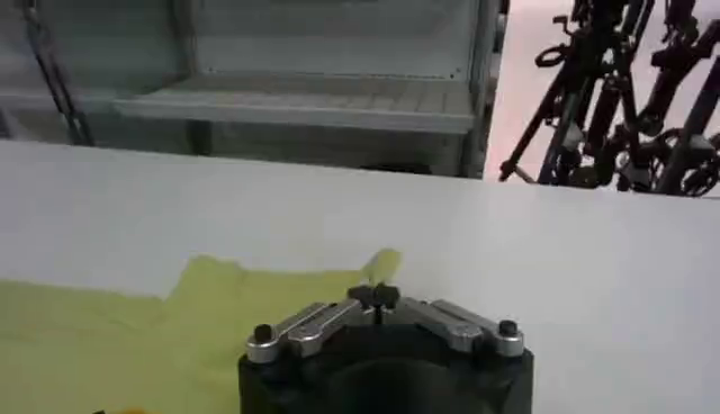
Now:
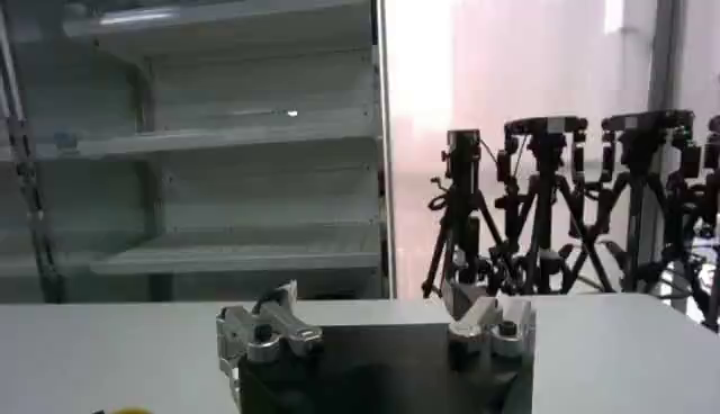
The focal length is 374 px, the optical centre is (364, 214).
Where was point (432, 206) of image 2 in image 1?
[540, 61]
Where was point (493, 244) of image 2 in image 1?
[622, 121]
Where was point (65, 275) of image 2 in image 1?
[85, 112]
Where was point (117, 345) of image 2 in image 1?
[112, 215]
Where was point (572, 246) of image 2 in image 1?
out of view
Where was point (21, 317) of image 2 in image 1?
[3, 158]
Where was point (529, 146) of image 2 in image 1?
out of view
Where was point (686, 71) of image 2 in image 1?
out of view
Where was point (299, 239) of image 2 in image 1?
[362, 92]
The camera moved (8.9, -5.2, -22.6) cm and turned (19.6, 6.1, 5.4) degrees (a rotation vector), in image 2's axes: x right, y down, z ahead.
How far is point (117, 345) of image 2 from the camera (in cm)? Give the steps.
Same point in image 1: (112, 215)
Lens distortion: small
Corrected for the turn = (112, 215) rotated by (-19.6, -6.1, -5.4) degrees = (34, 385)
Shift in x = 34 − 117 = -83 px
Pixels from centre = 34 − 364 = -330 px
Depth = (focal length × move right − pixels from centre × move ahead) ÷ shift = (374 × 8.9 − (-330) × (-22.6)) ÷ (-83) = (3328.6 − 7458) ÷ (-83) = -4129.4 ÷ (-83) = 49.8 cm
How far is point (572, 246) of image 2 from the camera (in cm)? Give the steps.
Same point in image 1: out of view, so can't triangulate
Estimated depth ≈ 124.7 cm
